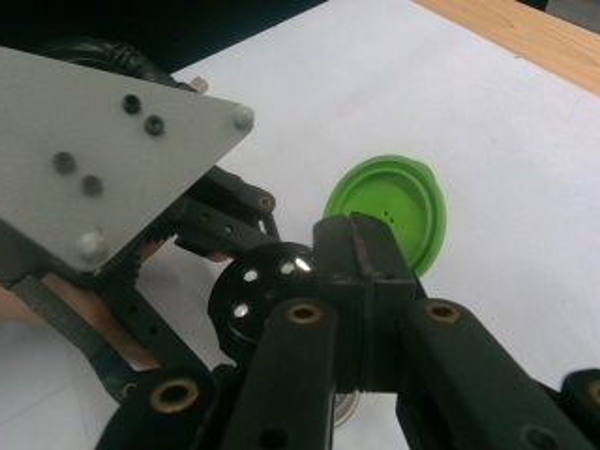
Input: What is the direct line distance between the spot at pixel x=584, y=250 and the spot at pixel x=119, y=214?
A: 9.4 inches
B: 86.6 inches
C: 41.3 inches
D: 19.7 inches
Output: A
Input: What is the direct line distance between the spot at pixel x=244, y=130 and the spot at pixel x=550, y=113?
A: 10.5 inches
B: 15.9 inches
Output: A
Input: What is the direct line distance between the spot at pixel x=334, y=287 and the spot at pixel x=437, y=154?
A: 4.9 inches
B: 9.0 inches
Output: B
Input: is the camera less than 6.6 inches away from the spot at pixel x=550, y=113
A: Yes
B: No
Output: B
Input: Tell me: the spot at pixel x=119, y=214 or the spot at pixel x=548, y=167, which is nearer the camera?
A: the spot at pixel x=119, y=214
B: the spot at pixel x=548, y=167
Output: A
